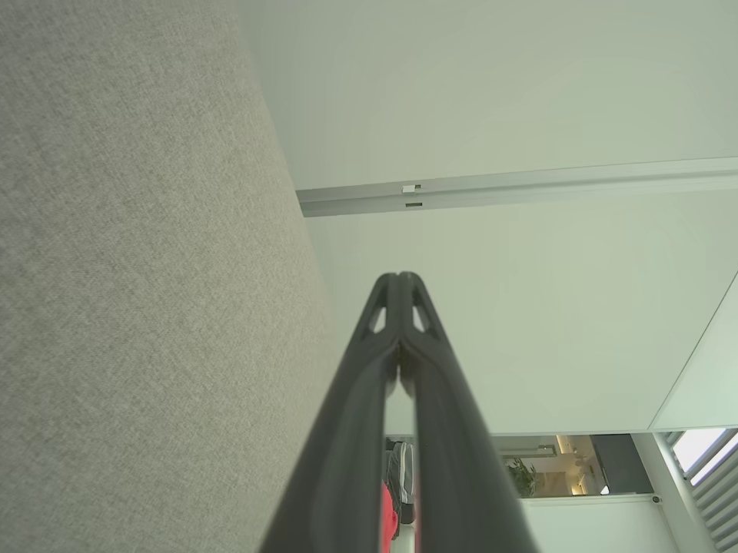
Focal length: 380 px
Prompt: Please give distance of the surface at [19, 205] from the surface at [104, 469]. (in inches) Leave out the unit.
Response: 4.6

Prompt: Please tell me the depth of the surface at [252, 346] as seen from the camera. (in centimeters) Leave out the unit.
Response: 29.3

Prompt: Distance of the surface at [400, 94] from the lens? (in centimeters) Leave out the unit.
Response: 62.3

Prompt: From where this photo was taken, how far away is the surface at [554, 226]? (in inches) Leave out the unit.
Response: 31.1

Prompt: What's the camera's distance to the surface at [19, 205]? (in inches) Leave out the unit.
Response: 5.3

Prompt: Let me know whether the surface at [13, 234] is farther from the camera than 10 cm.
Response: yes

